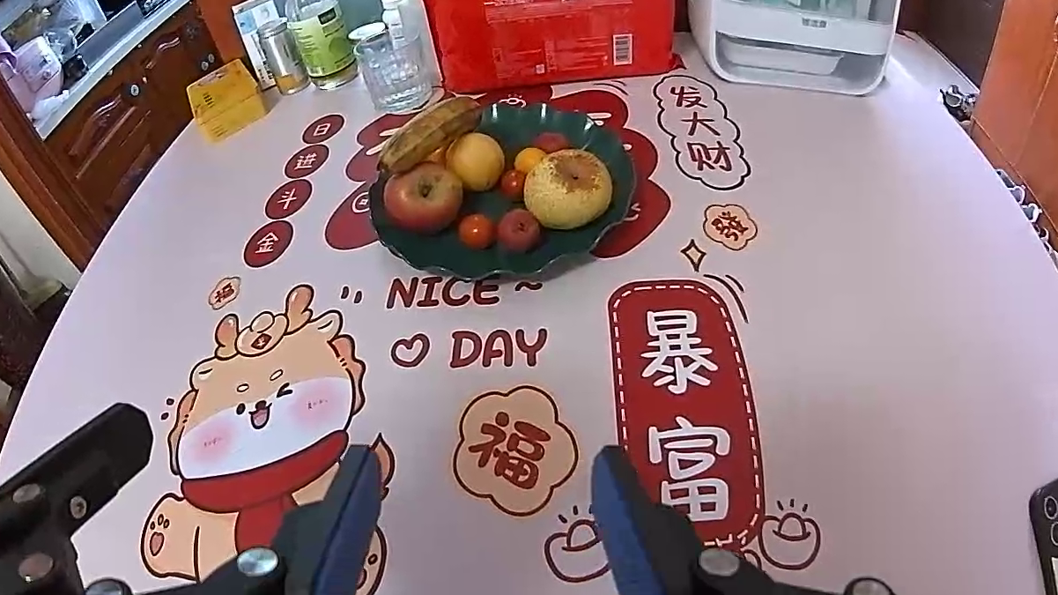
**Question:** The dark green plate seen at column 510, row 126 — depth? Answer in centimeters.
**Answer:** 53.3 centimeters or so.

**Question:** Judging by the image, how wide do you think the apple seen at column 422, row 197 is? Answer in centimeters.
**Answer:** That'd be about 6.6 centimeters.

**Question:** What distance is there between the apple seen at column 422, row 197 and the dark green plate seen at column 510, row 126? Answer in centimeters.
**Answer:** Around 16.1 centimeters, point to point.

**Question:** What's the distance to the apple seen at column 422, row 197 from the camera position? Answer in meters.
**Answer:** The camera is 0.433 meters from the apple seen at column 422, row 197.

